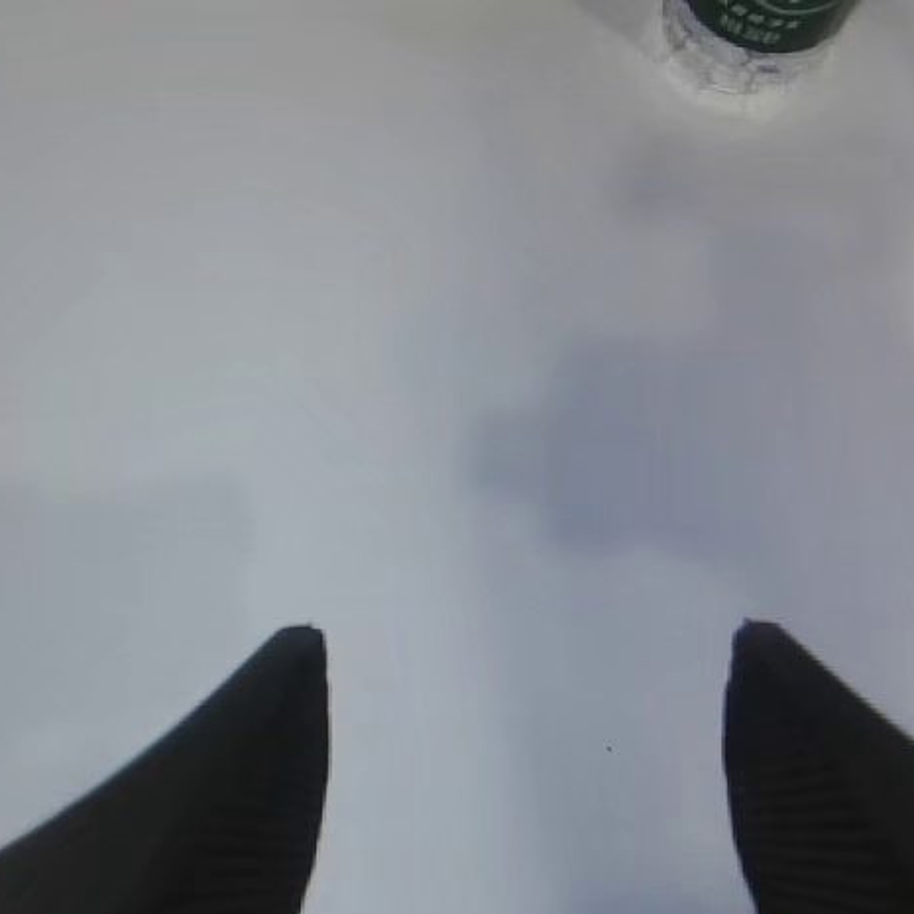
From the lens, the bottle is about 0.30 m away.
In the gripper frame, the vertical correction needed to align with the bottle is 0.08 m up.
Measured against the claw, the bottle lies right.
